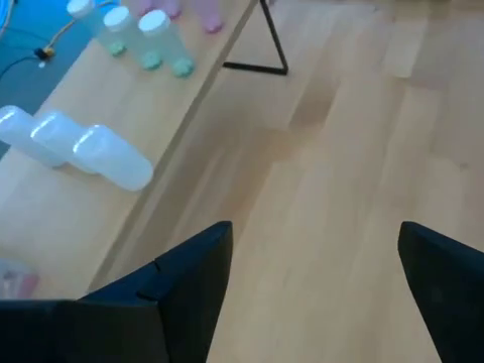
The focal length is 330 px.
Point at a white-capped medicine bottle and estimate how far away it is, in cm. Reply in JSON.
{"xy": [159, 31], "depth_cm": 29.6}
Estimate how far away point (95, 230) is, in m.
0.29
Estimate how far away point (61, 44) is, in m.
2.23
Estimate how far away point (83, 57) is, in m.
0.40
